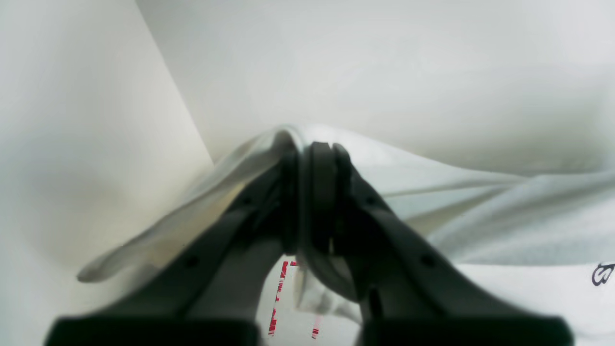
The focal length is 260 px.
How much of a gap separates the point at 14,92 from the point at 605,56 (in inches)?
32.70

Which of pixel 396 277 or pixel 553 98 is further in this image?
pixel 553 98

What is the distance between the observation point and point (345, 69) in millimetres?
480

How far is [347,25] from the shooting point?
1.412ft

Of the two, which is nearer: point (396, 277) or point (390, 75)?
point (396, 277)

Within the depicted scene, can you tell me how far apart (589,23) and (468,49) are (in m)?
0.160

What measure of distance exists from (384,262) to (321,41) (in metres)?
0.461

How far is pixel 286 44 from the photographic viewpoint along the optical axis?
1.535ft

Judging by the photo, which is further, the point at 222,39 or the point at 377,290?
the point at 222,39

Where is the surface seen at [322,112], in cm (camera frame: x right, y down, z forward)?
(2.0, -13.3, 55.0)

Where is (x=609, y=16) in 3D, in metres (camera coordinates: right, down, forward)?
(0.425, -0.229, 0.360)

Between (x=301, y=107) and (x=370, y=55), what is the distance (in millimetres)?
170

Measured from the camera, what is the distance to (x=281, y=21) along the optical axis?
44.4cm

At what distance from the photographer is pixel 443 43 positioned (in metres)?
0.424

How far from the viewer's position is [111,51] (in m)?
0.423

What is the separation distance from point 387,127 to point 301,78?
203 mm

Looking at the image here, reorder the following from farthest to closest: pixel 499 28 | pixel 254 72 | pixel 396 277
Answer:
pixel 254 72 → pixel 499 28 → pixel 396 277

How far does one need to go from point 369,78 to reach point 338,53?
0.235 feet

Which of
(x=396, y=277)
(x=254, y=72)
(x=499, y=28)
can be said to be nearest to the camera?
(x=396, y=277)

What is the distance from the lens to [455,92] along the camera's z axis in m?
0.475

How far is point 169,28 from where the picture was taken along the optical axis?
1.581ft

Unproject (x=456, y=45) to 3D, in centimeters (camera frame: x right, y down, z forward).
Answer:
(23.3, -21.2, 42.2)

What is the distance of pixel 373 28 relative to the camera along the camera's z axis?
42.6 centimetres
